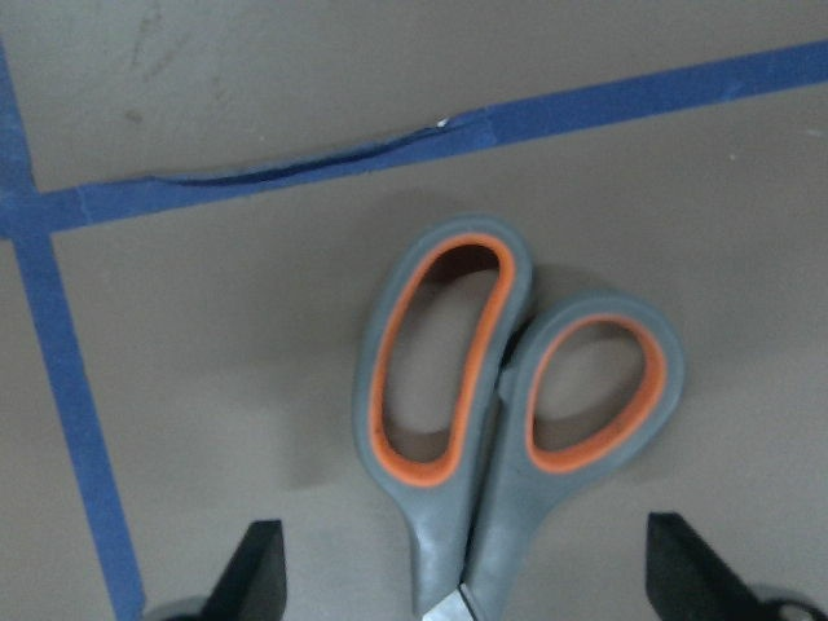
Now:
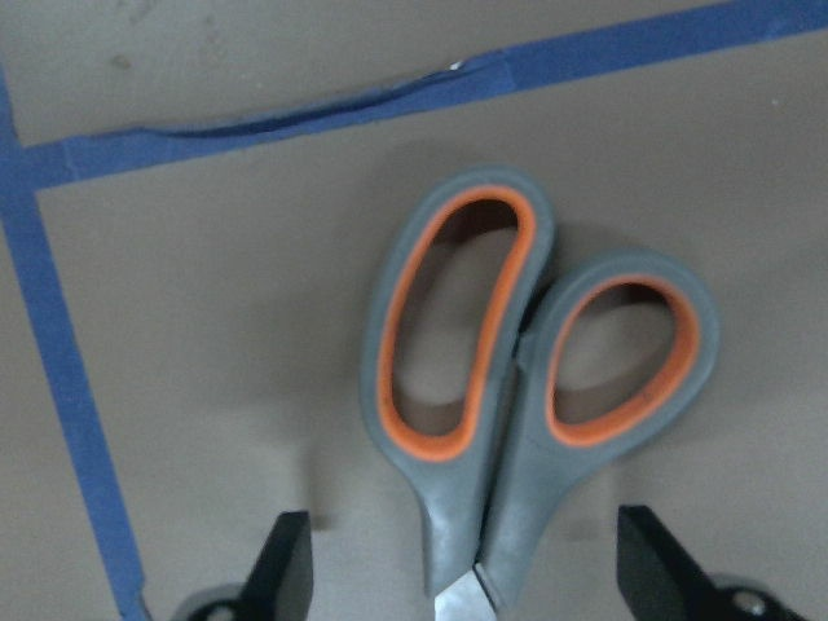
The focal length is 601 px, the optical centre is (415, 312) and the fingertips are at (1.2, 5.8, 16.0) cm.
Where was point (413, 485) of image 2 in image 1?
[402, 510]
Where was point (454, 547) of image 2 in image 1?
[440, 568]
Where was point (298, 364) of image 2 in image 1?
[294, 394]
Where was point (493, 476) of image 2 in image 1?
[477, 501]
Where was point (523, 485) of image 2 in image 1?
[505, 510]
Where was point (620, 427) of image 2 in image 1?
[595, 455]
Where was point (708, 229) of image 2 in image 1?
[672, 271]
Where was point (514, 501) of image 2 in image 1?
[496, 524]
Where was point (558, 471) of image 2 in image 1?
[537, 496]
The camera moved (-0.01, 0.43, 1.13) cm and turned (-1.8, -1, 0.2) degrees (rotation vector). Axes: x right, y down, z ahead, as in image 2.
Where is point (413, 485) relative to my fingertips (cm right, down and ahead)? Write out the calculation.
Match in image 1: (402, 510)
Lens distortion: small
Corrected for the turn = (402, 510) rotated by (1.8, 1, -0.2) degrees = (413, 489)
Parallax in y = 489 - 485 = 4 px, too small to triangulate
Depth ≈ 14.3 cm
Right of the camera = (x - centre x) × depth / focal length = (413 - 415) × 14.3 / 601 = 0.0 cm
Down from the camera = (y - centre y) × depth / focal length = (485 - 312) × 14.3 / 601 = 4.1 cm
Offset = (right, down, depth) - fingertips = (0.0, 4.1, 14.3) - (1.2, 5.8, 16.0) = (-1.2, -1.7, -1.7) cm
Would the fingertips close on that exact spot? no
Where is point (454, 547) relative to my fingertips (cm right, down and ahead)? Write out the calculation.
Match in image 1: (440, 568)
Lens distortion: small
Corrected for the turn = (440, 568) rotated by (1.8, 1, -0.2) degrees = (451, 546)
Parallax in x = 451 - 454 = -3 px, too small to triangulate
Depth ≈ 14.5 cm
Right of the camera = (x - centre x) × depth / focal length = (454 - 415) × 14.5 / 601 = 0.9 cm
Down from the camera = (y - centre y) × depth / focal length = (547 - 312) × 14.5 / 601 = 5.7 cm
Offset = (right, down, depth) - fingertips = (0.9, 5.7, 14.5) - (1.2, 5.8, 16.0) = (-0.3, -0.1, -1.5) cm
Would the fingertips close on that exact spot? yes
